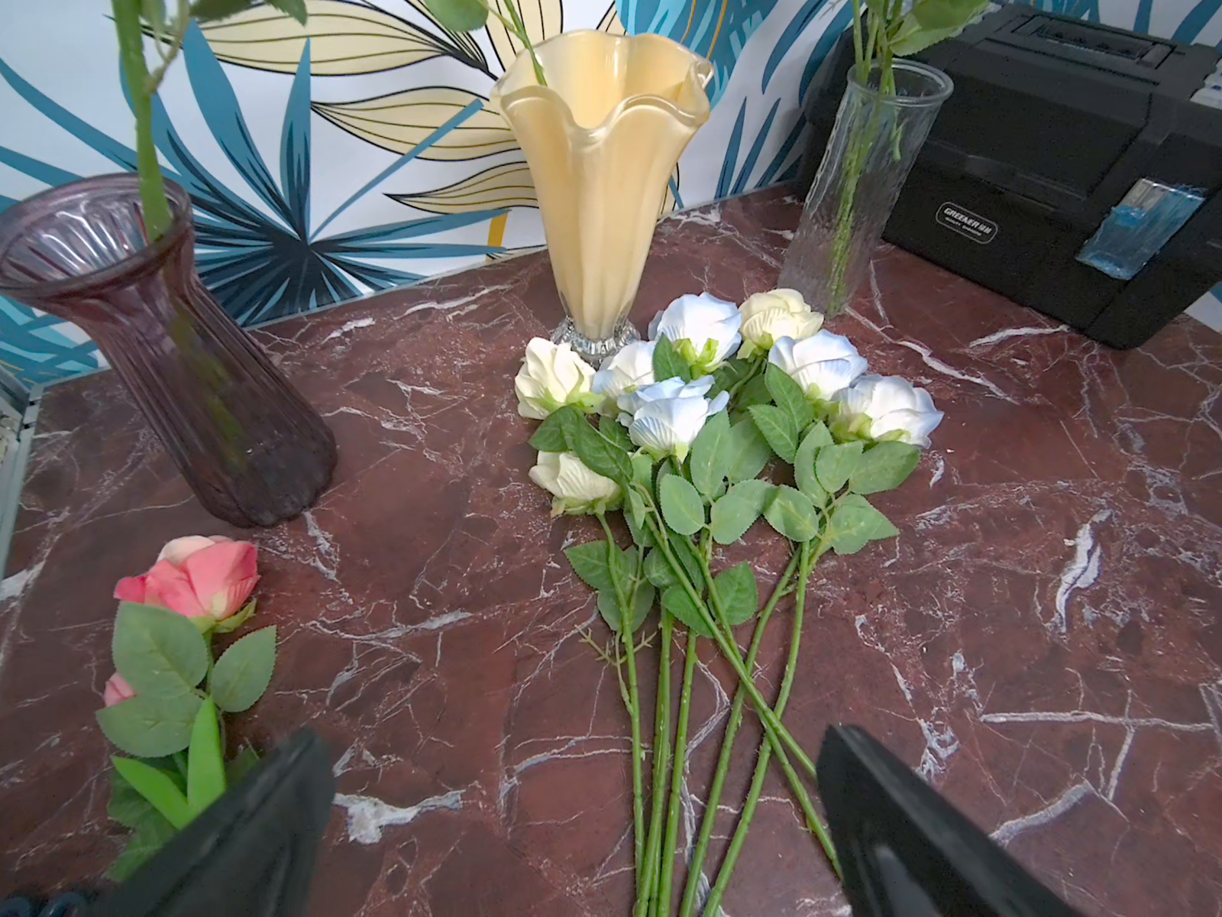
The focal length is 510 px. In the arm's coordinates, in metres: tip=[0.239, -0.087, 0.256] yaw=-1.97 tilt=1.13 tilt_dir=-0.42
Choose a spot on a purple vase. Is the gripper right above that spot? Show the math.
Purple vase: at (159, 341)
Going straight down, the gripper lands at: (561, 842)
Gap right in the picture ≈ -0.224 m
Gap up in the picture ≈ 0.203 m
Picture right, in the arm's axes = (cos(yaw), sin(yaw)) = (cos(-1.97), sin(-1.97)) = (-0.389, -0.921)
Picture up, in the arm's axes = (-sin(yaw), cos(yaw)) = (0.921, -0.389)
Move = gap right × picture right + gap up × picture up = -0.224 × (-0.389, -0.921) + 0.203 × (0.921, -0.389) = (0.274, 0.127) m
Target = tip + move = (0.239, -0.087) + (0.274, 0.127) = (0.513, 0.040) m
Distance to move = √(0.274² + 0.127²) = 0.302 m
Lined up (within 0.02 m)? 0.302 ≥ 0.02, so no
